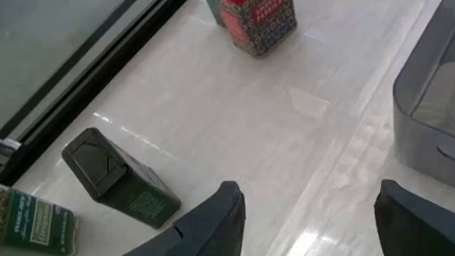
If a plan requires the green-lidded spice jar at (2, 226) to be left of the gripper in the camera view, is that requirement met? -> yes
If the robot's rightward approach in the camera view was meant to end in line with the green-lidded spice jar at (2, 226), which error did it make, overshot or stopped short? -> overshot
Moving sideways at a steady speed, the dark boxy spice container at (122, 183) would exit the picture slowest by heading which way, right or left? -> right
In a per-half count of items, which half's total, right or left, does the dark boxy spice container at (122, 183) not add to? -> right
